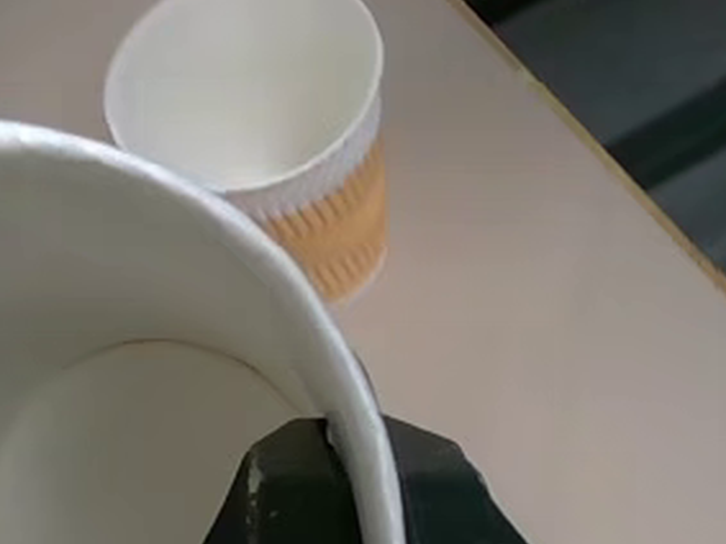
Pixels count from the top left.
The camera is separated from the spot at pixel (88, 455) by 5 in.
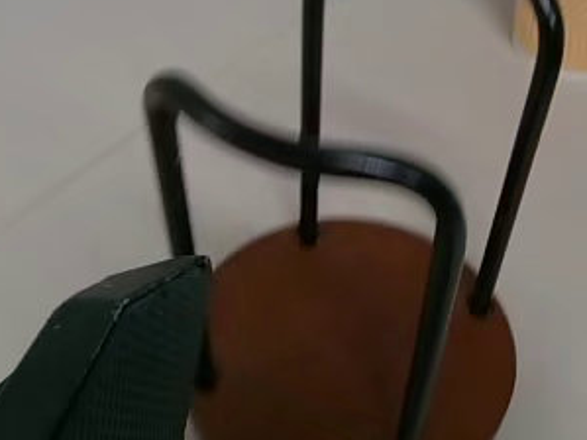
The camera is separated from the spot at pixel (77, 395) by 3 in.
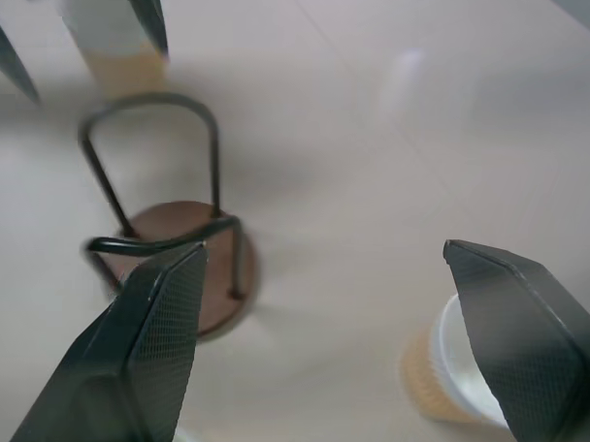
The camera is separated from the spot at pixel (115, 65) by 11 in.
